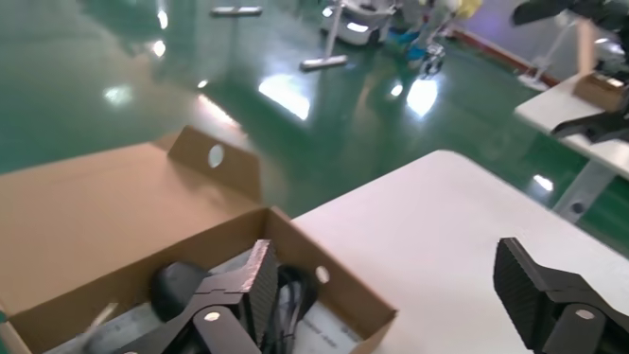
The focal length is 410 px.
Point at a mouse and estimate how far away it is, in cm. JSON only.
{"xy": [177, 285], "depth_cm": 34.3}
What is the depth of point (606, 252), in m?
0.68
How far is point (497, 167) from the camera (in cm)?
258.2
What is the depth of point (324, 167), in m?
2.03
